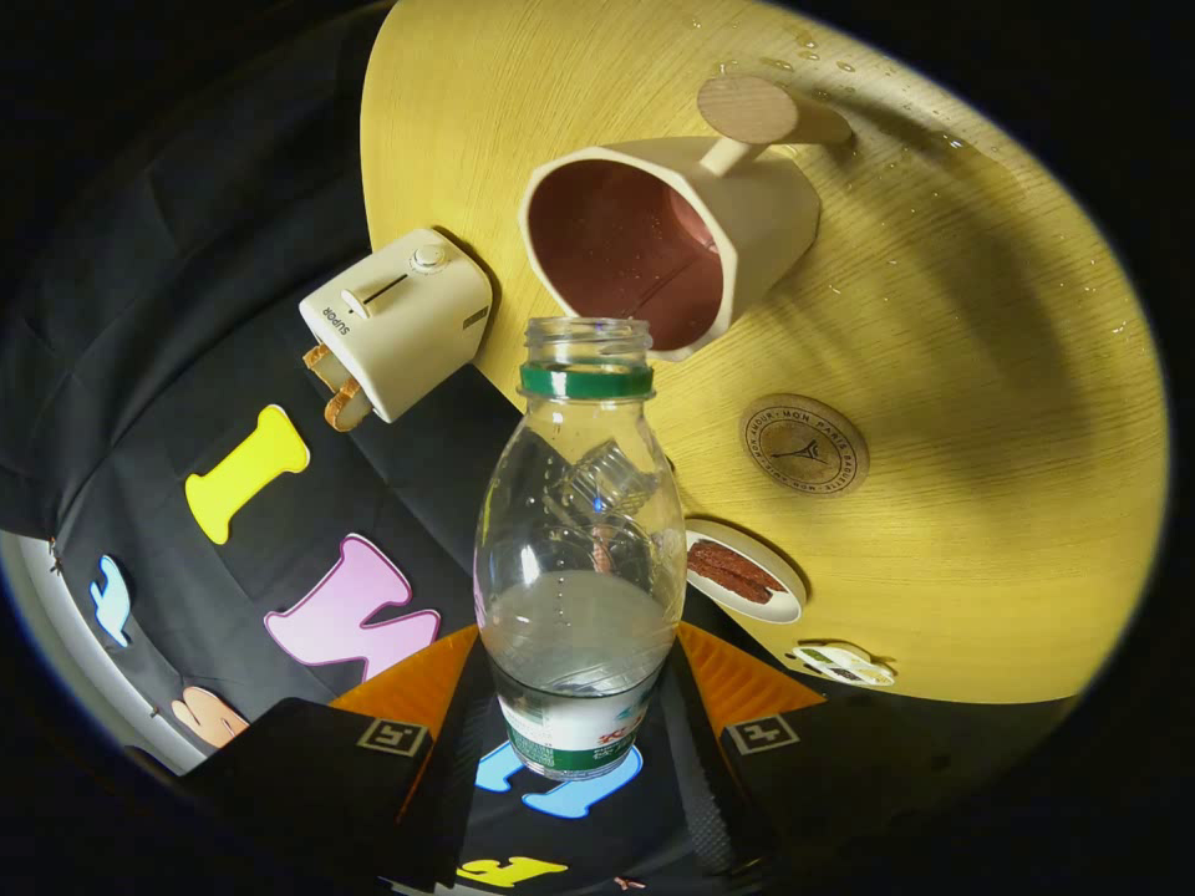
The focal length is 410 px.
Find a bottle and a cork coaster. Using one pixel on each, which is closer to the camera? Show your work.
Bottle: at (580, 551), depth ≈ 9.0 cm
Cork coaster: at (802, 437), depth ≈ 26.6 cm
Comparison: 9.0 < 26.6
Answer: bottle
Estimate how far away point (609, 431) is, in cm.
9.0
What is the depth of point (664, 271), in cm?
16.5
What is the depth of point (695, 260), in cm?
16.8
